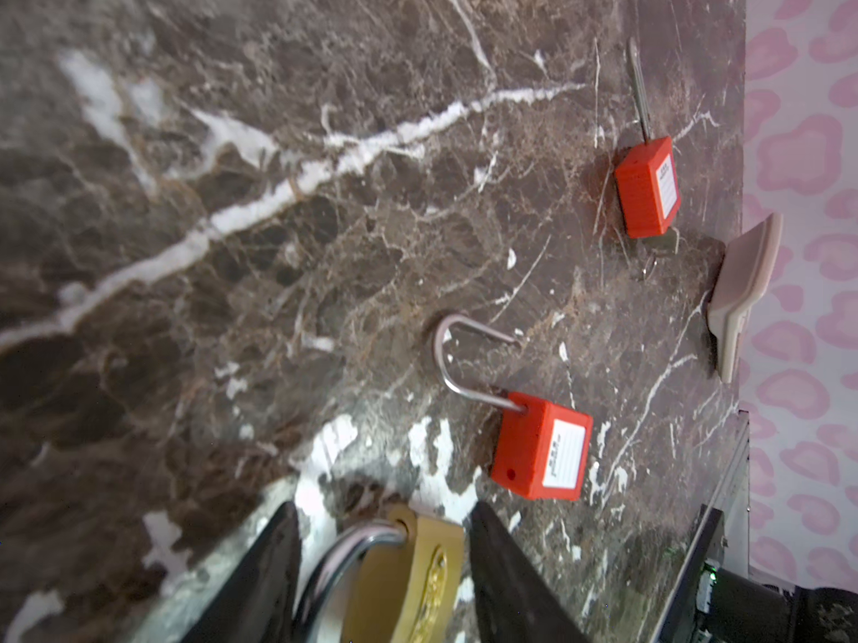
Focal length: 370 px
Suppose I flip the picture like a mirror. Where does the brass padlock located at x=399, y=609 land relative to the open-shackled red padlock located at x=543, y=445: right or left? right
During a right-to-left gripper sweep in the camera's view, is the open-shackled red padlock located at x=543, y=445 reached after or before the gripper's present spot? before
